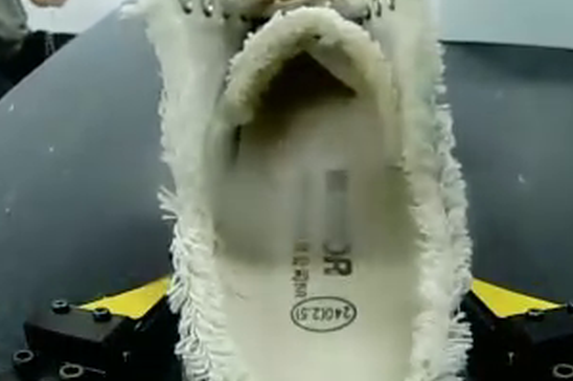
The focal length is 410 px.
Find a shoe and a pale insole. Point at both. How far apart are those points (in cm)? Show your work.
Shoe: pixel (311, 169), depth ≈ 13.5 cm
Pale insole: pixel (315, 242), depth ≈ 11.8 cm
Gap across the image ≈ 2.1 cm
Depth gap = 13.5 - 11.8 = 1.7 cm
Distance = √(gap across the image² + depth gap²) = √(2.1² + 1.7²) = 2.7 cm
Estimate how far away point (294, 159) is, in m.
0.138
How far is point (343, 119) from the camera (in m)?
0.141
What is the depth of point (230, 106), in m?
0.124
